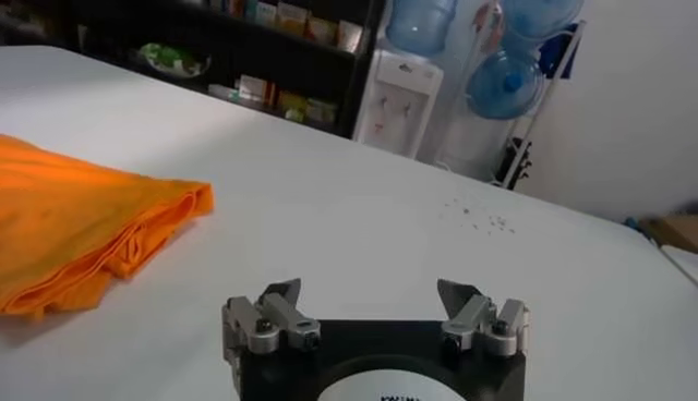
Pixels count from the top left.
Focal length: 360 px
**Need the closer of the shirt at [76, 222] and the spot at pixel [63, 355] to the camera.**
the spot at pixel [63, 355]

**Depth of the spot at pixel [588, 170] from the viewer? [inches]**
Somewhere near 73.2in.

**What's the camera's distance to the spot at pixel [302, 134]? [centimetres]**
Approximately 64.6cm.

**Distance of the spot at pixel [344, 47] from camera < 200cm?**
yes

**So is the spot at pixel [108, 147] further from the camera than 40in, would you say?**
no

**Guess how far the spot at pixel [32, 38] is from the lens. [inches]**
It's about 74.2in away.

